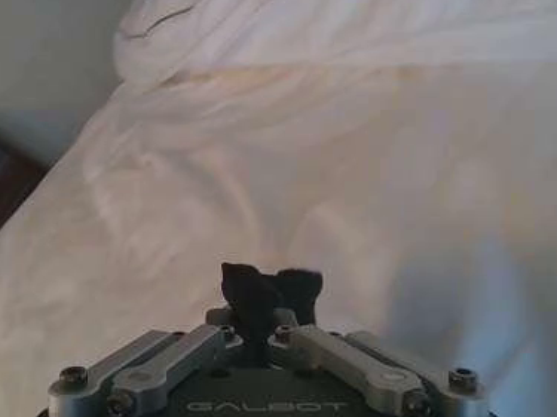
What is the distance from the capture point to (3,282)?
41.51 inches

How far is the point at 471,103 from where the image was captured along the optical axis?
372 mm

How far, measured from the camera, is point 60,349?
0.642 m

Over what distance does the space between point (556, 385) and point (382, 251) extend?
13.0 cm

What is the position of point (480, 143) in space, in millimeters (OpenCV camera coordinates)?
(115, -38, 346)

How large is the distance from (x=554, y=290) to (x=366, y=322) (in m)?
0.104

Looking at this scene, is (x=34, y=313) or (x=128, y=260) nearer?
(x=128, y=260)

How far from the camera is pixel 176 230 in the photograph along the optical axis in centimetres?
59.3

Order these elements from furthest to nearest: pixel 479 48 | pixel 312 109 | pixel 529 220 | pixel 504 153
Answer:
1. pixel 312 109
2. pixel 479 48
3. pixel 504 153
4. pixel 529 220

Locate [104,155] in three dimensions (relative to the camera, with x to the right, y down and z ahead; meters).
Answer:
(-0.303, -0.093, 0.988)

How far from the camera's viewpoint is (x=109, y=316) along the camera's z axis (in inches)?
23.57

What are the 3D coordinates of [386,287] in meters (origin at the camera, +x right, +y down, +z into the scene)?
(0.060, 0.044, 0.338)

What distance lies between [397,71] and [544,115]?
0.568 ft

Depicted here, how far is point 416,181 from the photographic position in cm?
37.0

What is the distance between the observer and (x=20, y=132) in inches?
126.96

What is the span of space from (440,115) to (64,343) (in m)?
0.481

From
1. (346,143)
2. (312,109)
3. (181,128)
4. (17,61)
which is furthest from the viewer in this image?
(17,61)

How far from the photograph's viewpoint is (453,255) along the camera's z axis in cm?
31.4

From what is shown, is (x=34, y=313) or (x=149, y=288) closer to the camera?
(x=149, y=288)

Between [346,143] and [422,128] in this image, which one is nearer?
[422,128]

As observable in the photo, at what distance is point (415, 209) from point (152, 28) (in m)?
0.798

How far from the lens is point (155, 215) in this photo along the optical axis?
25.60 inches

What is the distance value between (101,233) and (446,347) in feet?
1.891
